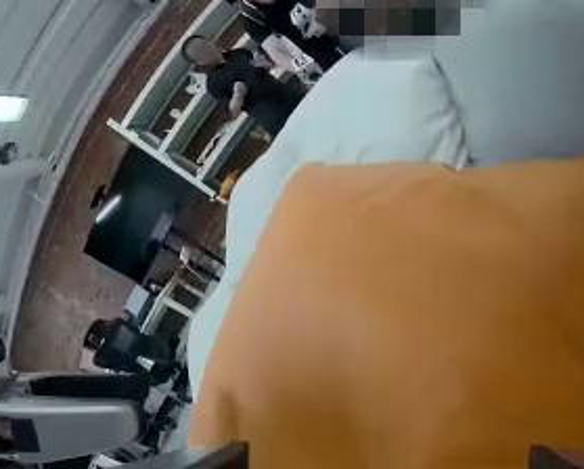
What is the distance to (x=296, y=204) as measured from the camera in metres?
0.341

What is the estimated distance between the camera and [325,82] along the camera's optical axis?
42.5 centimetres

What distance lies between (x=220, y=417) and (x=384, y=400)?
0.511 ft

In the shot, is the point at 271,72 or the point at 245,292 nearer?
the point at 245,292

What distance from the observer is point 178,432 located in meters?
2.700

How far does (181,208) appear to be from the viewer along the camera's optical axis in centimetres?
332.8

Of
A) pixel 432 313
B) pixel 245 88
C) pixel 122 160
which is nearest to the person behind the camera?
pixel 432 313

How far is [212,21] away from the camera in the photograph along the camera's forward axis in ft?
9.426

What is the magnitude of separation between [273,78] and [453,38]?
2.205 metres

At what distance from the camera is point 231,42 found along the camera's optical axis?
3.172m

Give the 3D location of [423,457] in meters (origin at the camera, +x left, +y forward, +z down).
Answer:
(-0.073, 0.145, 0.133)

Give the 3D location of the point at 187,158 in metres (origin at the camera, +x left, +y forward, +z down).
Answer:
(1.139, 3.532, -0.830)

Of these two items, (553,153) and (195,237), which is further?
(195,237)

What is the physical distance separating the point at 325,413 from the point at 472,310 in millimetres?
124

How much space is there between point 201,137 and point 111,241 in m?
1.410

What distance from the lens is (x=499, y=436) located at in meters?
0.129

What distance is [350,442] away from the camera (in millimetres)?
178

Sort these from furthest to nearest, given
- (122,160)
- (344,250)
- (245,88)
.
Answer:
(122,160), (245,88), (344,250)

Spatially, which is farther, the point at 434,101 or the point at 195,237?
the point at 195,237

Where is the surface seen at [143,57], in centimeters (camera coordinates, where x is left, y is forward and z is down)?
(169.3, 338.0, -194.8)

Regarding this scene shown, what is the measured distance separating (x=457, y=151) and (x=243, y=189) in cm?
33.3

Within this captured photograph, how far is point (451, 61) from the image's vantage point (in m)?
0.298

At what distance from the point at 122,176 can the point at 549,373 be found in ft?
11.859
